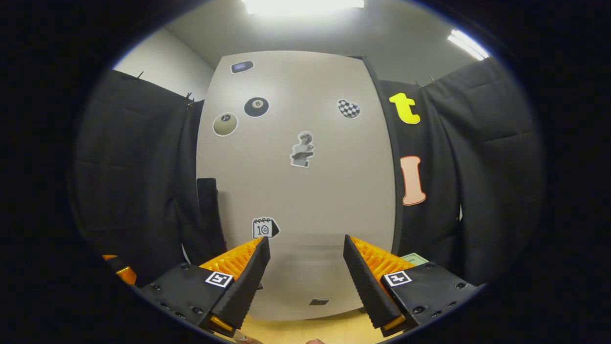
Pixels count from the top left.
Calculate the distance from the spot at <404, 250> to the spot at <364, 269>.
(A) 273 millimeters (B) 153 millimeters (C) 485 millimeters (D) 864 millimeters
(D) 864 millimeters
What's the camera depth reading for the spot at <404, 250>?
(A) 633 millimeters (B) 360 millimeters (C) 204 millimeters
(A) 633 millimeters
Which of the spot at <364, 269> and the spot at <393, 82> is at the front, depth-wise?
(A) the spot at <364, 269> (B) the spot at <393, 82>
(A) the spot at <364, 269>
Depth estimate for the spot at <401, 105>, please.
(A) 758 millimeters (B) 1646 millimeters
(A) 758 millimeters
